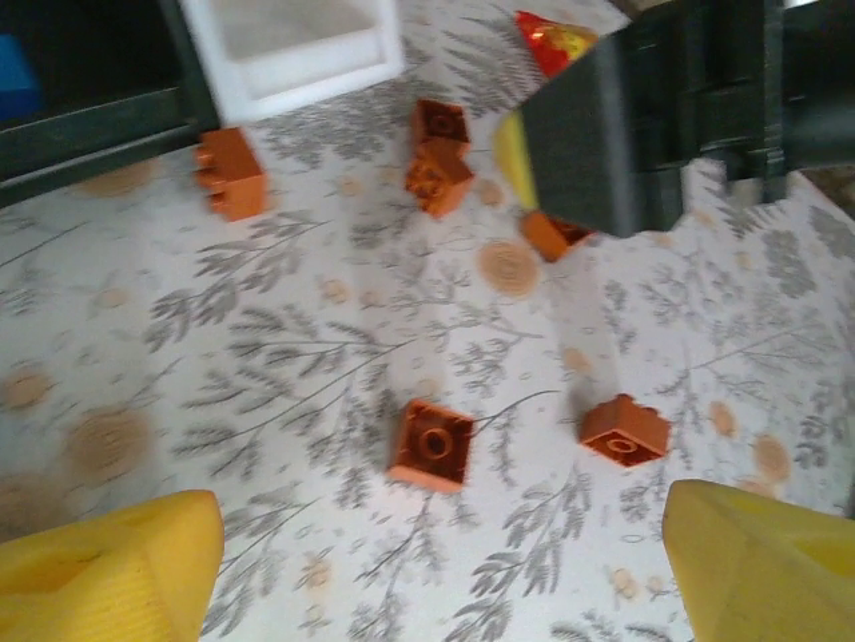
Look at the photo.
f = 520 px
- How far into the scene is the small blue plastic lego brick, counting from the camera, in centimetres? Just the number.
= 22.2
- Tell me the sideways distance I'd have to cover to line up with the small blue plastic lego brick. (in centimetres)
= 17.8 to the left
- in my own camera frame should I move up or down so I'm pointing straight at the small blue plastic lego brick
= up
